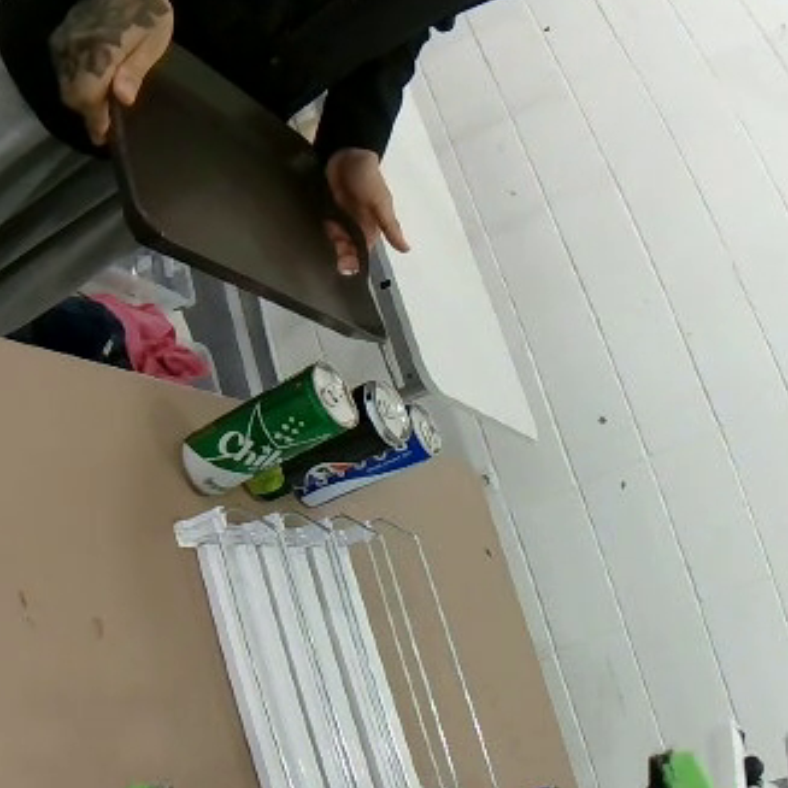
Before I do anything, I need to know how wide the can @ (312, 408) is.
4.7 cm

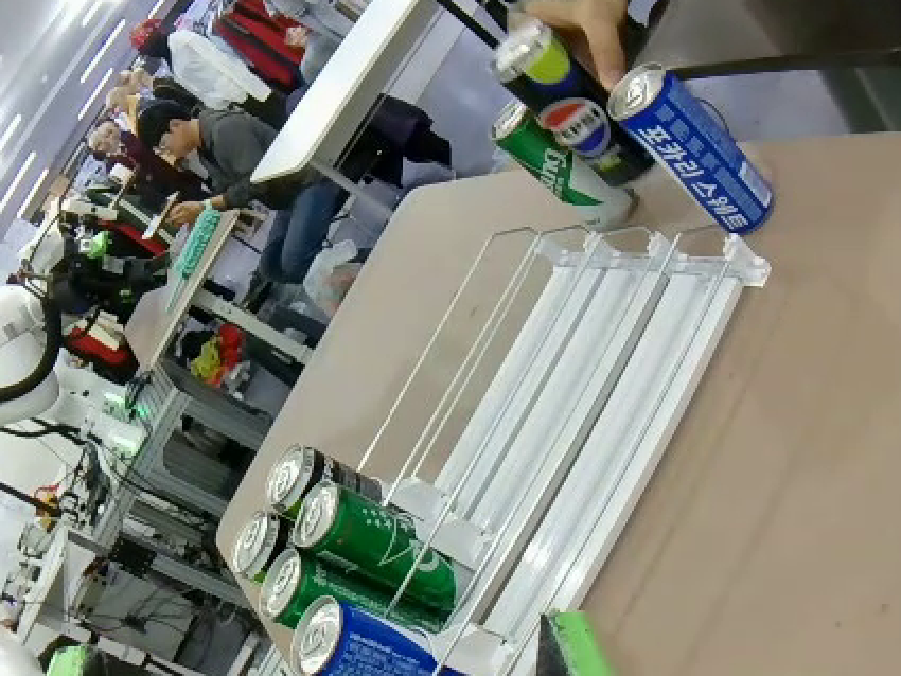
Before I do anything, I need to know how wide the green can @ (344, 526) is.
4.7 cm

